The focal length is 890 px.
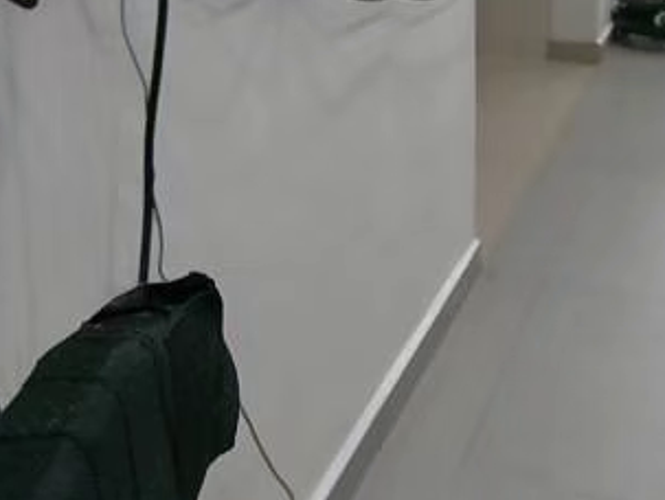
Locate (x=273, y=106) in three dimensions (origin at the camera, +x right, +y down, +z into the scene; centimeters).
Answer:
(-5.4, -13.3, 84.2)

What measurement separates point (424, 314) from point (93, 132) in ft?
2.653

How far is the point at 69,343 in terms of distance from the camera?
100 mm

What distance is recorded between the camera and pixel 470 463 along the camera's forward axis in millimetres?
1200

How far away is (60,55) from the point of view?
57.7 cm

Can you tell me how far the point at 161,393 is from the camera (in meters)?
0.088

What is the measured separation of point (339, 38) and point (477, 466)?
601 mm

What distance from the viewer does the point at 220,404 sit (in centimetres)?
11.1

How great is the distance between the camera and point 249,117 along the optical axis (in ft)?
2.653

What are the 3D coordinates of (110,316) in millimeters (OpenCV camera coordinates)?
(-25, 7, 104)

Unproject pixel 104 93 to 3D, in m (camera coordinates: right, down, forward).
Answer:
(-0.152, -0.105, 0.622)

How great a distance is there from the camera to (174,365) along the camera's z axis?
0.302ft

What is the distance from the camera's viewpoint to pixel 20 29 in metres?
0.545

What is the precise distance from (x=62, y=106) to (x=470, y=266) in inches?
40.20

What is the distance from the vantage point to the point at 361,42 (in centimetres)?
98.5

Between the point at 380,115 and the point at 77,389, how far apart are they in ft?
3.290

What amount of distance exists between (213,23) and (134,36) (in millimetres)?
108
